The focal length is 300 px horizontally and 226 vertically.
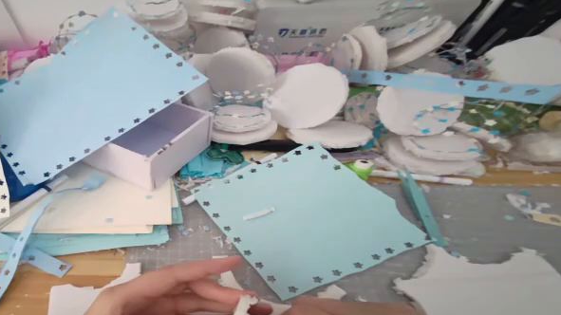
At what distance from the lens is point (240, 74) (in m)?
0.368

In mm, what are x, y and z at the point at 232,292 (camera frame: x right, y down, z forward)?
(-26, 112, 179)

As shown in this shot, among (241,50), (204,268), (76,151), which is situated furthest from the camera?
(241,50)

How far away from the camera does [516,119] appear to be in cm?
45.2

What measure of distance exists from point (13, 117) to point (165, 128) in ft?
0.522

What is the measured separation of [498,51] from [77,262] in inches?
19.15

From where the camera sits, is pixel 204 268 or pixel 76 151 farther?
pixel 76 151

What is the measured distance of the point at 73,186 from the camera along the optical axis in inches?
10.20

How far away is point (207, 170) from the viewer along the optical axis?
1.082ft

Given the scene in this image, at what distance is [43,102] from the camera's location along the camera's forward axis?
0.842ft

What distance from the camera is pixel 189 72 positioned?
27.8 centimetres

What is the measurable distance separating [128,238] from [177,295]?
0.314 ft

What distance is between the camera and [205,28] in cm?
39.6

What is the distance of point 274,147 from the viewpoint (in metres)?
0.372

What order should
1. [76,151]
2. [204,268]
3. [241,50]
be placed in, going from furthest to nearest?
1. [241,50]
2. [76,151]
3. [204,268]

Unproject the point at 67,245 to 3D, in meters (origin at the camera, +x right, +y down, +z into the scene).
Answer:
(-0.186, 0.103, 0.219)

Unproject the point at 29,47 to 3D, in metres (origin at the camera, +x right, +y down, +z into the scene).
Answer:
(-0.331, -0.211, 0.365)

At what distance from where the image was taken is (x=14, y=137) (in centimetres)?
23.8

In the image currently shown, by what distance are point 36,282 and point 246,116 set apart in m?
0.291

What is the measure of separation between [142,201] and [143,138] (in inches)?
4.02

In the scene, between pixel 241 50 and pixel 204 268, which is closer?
pixel 204 268

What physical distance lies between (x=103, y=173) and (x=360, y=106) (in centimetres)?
30.3
